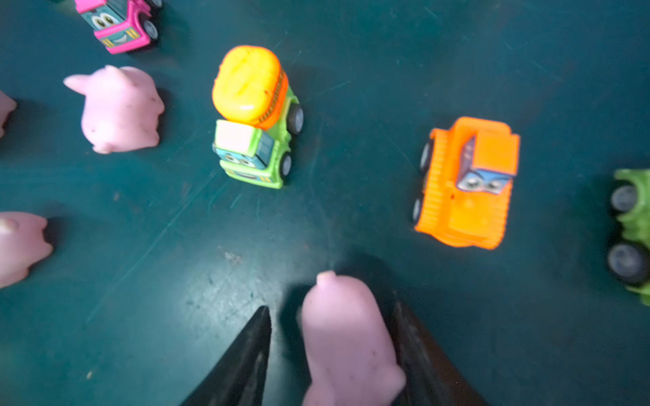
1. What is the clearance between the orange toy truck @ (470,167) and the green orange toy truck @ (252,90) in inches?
2.2
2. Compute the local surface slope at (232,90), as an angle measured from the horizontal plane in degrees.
3
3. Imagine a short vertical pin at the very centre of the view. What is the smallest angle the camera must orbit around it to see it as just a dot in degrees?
12
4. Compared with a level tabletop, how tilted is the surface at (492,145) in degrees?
1
